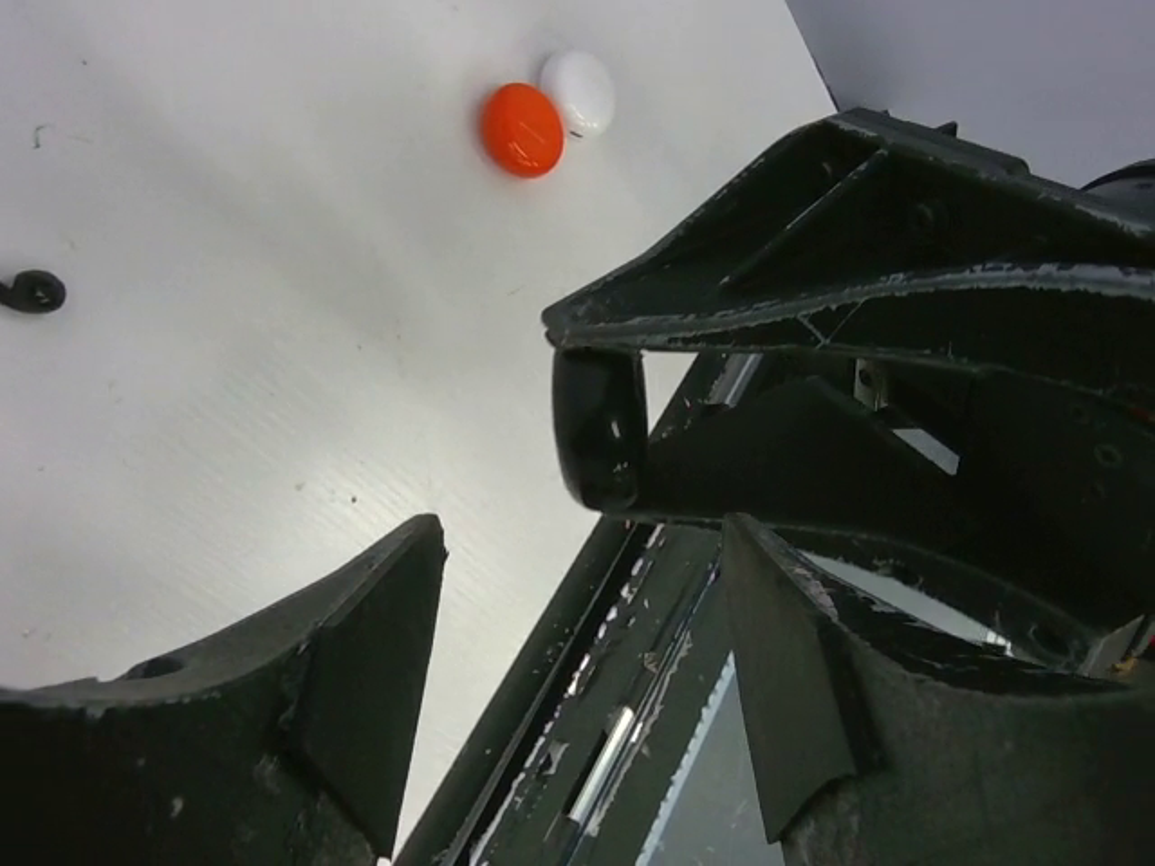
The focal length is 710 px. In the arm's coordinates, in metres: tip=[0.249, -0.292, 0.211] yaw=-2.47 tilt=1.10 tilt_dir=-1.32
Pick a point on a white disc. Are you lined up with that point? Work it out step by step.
White disc: pixel (574, 80)
Going straight down, the gripper lands at: (285, 503)
Offset right in the picture ≈ 0.143 m
Offset up in the picture ≈ 0.234 m
Picture right, in the arm's axes = (cos(yaw), sin(yaw)) = (cos(-2.47), sin(-2.47)) = (-0.783, -0.622)
Picture up, in the arm's axes = (-sin(yaw), cos(yaw)) = (0.622, -0.783)
Move = offset right · picture right + offset up · picture up = 0.143 · (-0.783, -0.622) + 0.234 · (0.622, -0.783) = (0.034, -0.272) m
Goal = tip + move = (0.249, -0.292) + (0.034, -0.272) = (0.283, -0.564) m
Length of the move = √(0.034² + (-0.272)²) = 0.274 m
Lined up (within 0.02 m)? 0.274 ≥ 0.02, so no
